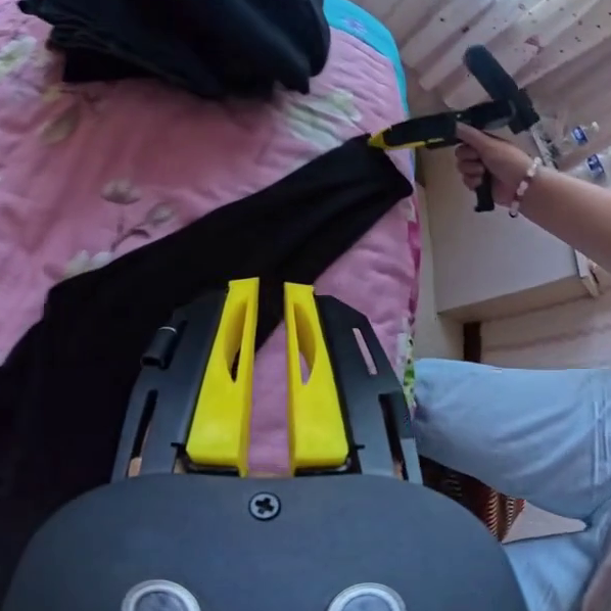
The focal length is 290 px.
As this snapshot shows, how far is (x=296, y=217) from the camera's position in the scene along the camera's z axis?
1.076 feet

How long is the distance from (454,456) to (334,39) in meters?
0.903

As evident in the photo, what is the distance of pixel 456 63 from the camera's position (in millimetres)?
1046

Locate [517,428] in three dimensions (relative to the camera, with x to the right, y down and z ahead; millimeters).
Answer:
(336, 198, 366)

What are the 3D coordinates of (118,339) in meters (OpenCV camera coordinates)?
(-0.165, 0.033, 0.221)

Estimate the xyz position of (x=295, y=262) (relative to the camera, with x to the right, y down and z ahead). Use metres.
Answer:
(-0.011, -0.048, 0.318)

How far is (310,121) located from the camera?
382 mm

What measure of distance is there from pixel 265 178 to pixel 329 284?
0.496 feet

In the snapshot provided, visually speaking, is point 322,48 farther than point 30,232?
Yes

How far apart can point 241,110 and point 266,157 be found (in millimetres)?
85

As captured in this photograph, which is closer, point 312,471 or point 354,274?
point 312,471

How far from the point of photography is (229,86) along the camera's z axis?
310mm

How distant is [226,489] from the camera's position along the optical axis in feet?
0.166

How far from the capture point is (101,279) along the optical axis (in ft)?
0.730

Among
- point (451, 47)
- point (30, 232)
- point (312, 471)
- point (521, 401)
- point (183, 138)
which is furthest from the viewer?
point (451, 47)

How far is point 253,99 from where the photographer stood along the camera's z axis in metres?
0.341

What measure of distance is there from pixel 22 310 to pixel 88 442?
0.137 meters

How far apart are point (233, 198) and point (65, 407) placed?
27.3 centimetres

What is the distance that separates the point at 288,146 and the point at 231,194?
12.2cm

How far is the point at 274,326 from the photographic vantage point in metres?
0.292

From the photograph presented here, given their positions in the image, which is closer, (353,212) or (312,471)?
(312,471)

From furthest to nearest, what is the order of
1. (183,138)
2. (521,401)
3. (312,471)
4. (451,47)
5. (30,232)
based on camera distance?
1. (451,47)
2. (521,401)
3. (183,138)
4. (30,232)
5. (312,471)

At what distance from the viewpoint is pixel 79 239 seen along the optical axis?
219 mm
